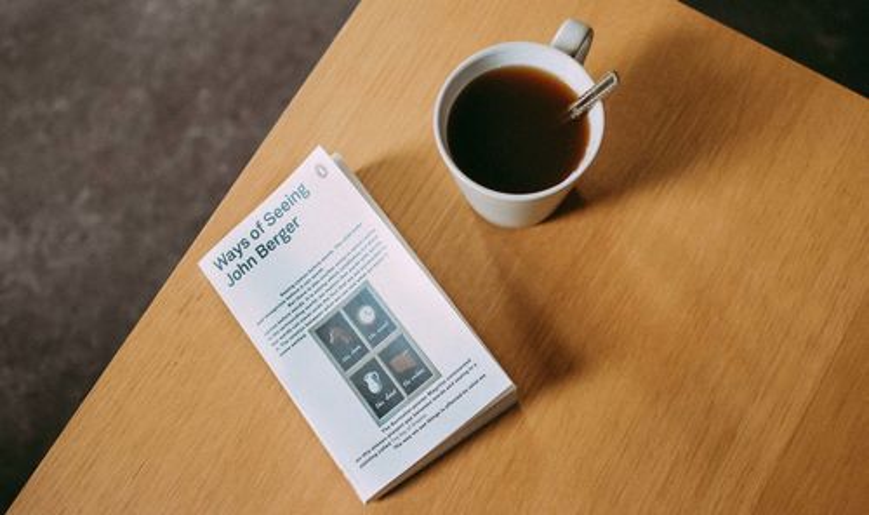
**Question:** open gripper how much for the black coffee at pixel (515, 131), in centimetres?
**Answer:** 8.0 cm

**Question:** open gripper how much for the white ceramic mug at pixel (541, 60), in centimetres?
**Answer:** 9.5 cm

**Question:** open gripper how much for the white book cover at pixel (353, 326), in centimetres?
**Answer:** 11.0 cm

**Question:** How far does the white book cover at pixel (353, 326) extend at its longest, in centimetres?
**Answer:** 18.3 cm

